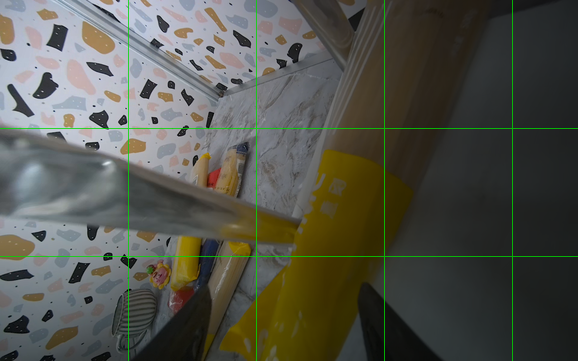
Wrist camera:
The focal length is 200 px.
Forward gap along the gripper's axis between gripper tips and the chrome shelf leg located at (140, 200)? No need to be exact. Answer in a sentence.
I'd say 0.02 meters.
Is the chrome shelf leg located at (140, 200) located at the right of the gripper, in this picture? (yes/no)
no
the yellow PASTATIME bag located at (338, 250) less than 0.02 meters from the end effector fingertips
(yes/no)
no
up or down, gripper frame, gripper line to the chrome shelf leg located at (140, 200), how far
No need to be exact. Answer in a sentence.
I'd say 0.03 meters up.
